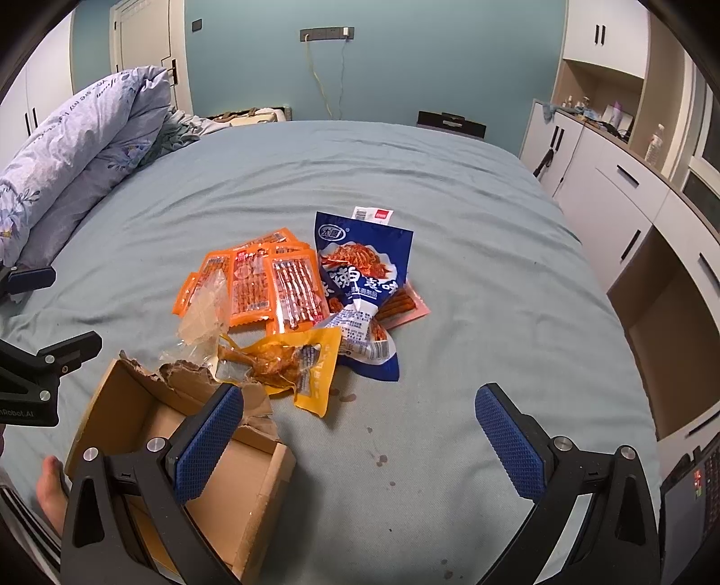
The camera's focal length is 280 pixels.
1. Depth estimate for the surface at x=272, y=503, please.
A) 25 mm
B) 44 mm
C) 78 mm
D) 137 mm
D
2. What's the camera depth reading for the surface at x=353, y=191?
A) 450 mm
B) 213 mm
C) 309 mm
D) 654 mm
A
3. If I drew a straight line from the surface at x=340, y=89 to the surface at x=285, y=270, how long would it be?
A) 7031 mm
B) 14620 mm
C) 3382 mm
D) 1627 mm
D
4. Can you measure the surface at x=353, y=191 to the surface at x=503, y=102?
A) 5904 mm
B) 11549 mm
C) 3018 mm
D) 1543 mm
D
